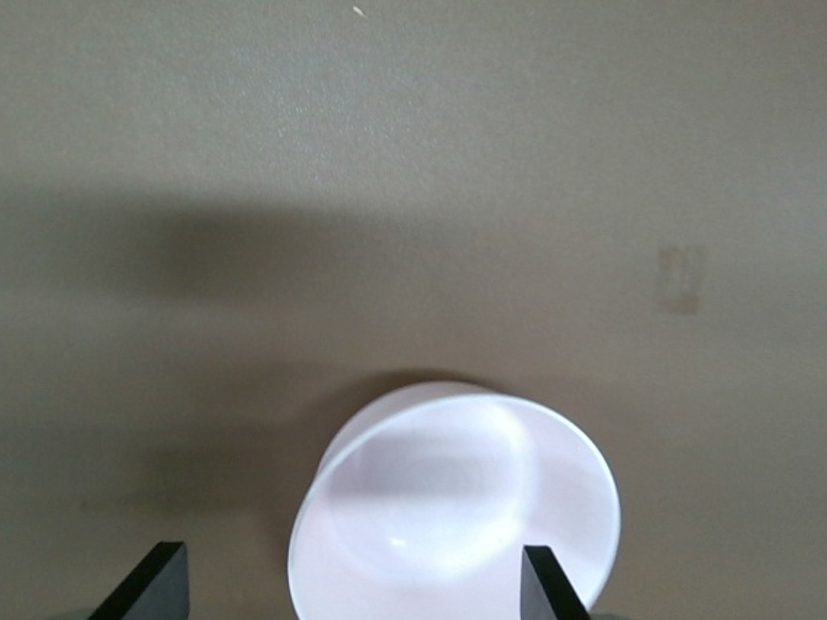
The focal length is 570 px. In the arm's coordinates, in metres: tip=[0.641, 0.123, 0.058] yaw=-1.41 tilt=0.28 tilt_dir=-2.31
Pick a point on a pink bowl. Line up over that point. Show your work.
Pink bowl: pixel (454, 546)
Where the gripper would land: (337, 452)
Error right in the picture ≈ 0.048 m
Error up in the picture ≈ -0.051 m
Picture right, in the arm's axes = (cos(yaw), sin(yaw)) = (cos(-1.41), sin(-1.41)) = (0.160, -0.987)
Picture up, in the arm's axes = (-sin(yaw), cos(yaw)) = (0.987, 0.160)
Move = error right × picture right + error up × picture up = 0.048 × (0.160, -0.987) + (-0.051) × (0.987, 0.160) = (-0.043, -0.056) m
Goal = tip + move = (0.641, 0.123) + (-0.043, -0.056) = (0.598, 0.067) m
Length of the move = √((-0.043)² + (-0.056)²) = 0.071 m
Lined up to begin with (within 0.02 m)? 0.071 ≥ 0.02, so no
